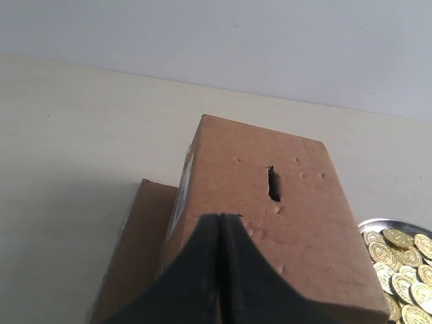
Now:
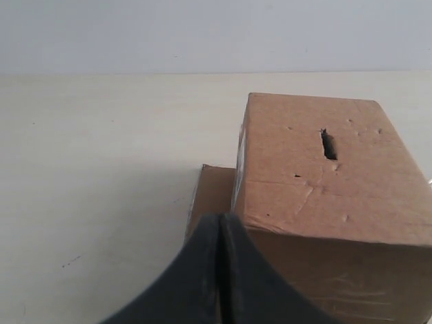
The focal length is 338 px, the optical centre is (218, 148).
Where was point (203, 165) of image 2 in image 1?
[144, 180]
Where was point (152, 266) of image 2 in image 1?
[67, 291]
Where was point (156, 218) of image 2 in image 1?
[81, 235]
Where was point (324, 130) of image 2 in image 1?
[272, 167]
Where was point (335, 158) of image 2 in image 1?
[279, 199]
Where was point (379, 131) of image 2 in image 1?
[322, 175]
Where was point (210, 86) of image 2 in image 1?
[163, 94]
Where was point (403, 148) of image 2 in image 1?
[342, 196]
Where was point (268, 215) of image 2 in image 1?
hidden
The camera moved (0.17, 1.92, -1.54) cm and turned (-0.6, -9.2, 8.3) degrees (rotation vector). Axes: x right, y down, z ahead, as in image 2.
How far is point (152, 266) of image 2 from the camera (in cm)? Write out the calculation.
In image 1: (67, 291)
Lens distortion: small
Corrected for the turn = (67, 291) rotated by (0.6, 9.2, -8.3) degrees = (149, 295)
Parallax in y = 295 - 266 = 29 px
Pixels from centre = 295 - 148 = 147 px
Depth = (focal length * move down - pixels from centre * move ahead) / parallax = (338 * 1.92 - 147 * (-1.54)) / 29 = (648.96 - (-226.38)) / 29 = 875.34 / 29 = 30.2 cm
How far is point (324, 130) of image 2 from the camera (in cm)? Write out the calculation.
In image 1: (272, 167)
Lens distortion: small
Corrected for the turn = (272, 167) rotated by (0.6, 9.2, -8.3) degrees = (331, 152)
Parallax in y = 152 - 130 = 22 px
Pixels from centre = 152 - 148 = 4 px
Depth = (focal length * move down - pixels from centre * move ahead) / parallax = (338 * 1.92 - 4 * (-1.54)) / 22 = (648.96 - (-6.16)) / 22 = 655.12 / 22 = 29.8 cm
